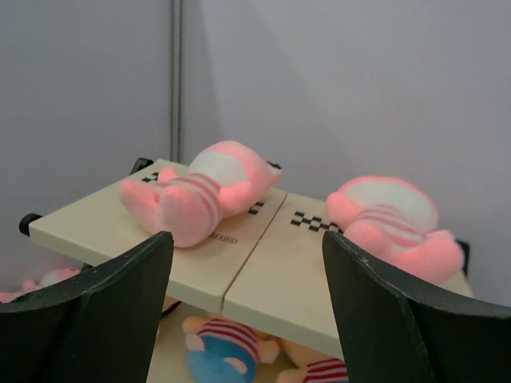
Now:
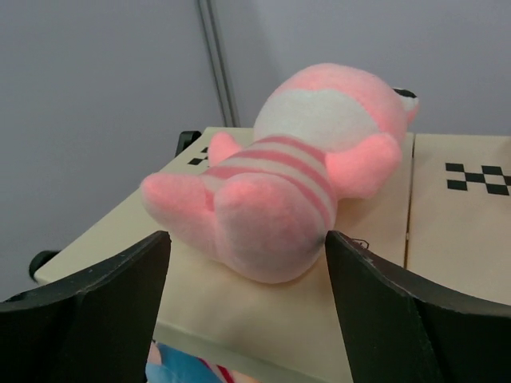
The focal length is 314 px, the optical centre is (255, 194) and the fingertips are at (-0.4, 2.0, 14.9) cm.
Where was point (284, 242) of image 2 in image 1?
[190, 224]
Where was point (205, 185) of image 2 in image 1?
[155, 190]
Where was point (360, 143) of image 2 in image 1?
[237, 184]
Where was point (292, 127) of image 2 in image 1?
[208, 170]
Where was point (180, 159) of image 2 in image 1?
[136, 176]
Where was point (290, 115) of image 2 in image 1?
[208, 164]
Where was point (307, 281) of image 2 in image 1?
[200, 251]
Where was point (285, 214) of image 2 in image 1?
[192, 207]
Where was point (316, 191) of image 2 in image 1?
[210, 202]
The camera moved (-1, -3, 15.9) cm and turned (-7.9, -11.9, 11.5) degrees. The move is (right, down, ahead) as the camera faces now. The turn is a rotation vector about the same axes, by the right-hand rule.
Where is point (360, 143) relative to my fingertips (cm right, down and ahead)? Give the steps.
Same point in image 1: (237, 184)
Lens distortion: small
With the camera's turn undone = (237, 184) rotated by (7.9, 11.9, -11.5) degrees = (296, 137)
Disparity in x = 296 - 360 = -64 px
Pixels from centre = 296 - 255 = 41 px
Depth = (focal length · move right - pixels from centre · move ahead) / disparity = (314 · (-1) - 41 · 15.9) / (-64) = (-314 - 651.9) / (-64) = -965.9 / (-64) = 15.1 cm
Right of the camera = (x - centre x) · depth / focal length = (360 - 255) · 15.1 / 314 = 5.0 cm
Down from the camera = (y - centre y) · depth / focal length = (143 - 194) · 15.1 / 314 = -2.5 cm
Offset = (right, down, depth) - fingertips = (5.0, -2.5, 15.1) - (-0.4, 2.0, 14.9) = (5.4, -4.5, 0.2) cm
Would closing now pinch that exact spot? no
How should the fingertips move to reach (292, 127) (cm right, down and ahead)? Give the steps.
Same point in image 1: (208, 170)
Lens distortion: small
With the camera's turn undone = (208, 170) rotated by (7.9, 11.9, -11.5) degrees = (265, 130)
Disparity in x = 265 - 292 = -27 px
Pixels from centre = 265 - 255 = 10 px
Depth = (focal length · move right - pixels from centre · move ahead) / disparity = (314 · (-1) - 10 · 15.9) / (-27) = (-314 - 159) / (-27) = -473 / (-27) = 17.5 cm
Right of the camera = (x - centre x) · depth / focal length = (292 - 255) · 17.5 / 314 = 2.1 cm
Down from the camera = (y - centre y) · depth / focal length = (127 - 194) · 17.5 / 314 = -3.7 cm
Offset = (right, down, depth) - fingertips = (2.1, -3.7, 17.5) - (-0.4, 2.0, 14.9) = (2.5, -5.7, 2.6) cm
Would closing now pinch that exact spot? no
